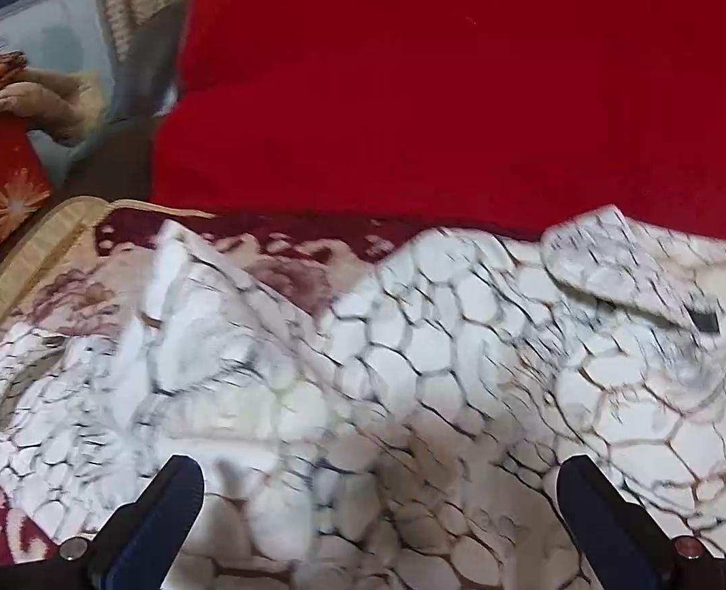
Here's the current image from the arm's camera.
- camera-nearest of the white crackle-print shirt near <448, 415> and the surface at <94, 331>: white crackle-print shirt near <448, 415>
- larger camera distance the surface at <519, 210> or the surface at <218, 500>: surface at <519, 210>
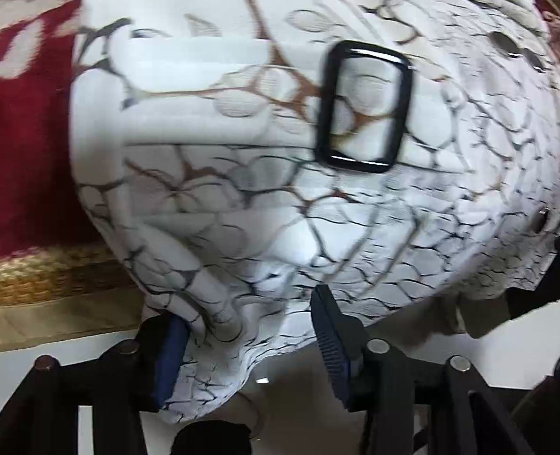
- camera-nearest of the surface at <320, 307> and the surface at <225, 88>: surface at <225, 88>
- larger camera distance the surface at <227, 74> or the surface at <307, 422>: surface at <307, 422>
